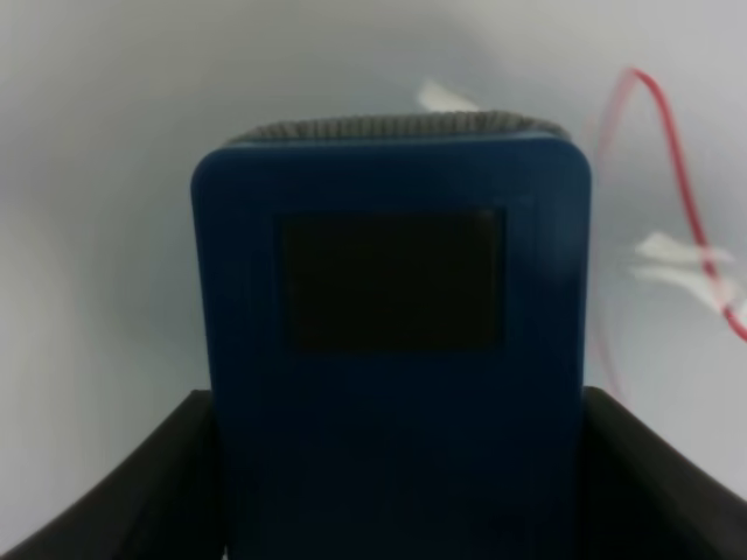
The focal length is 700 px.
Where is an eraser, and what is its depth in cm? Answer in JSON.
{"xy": [392, 385], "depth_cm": 9.8}
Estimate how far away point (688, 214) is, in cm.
15.0
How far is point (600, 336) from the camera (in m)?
0.155
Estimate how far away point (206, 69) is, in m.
0.152
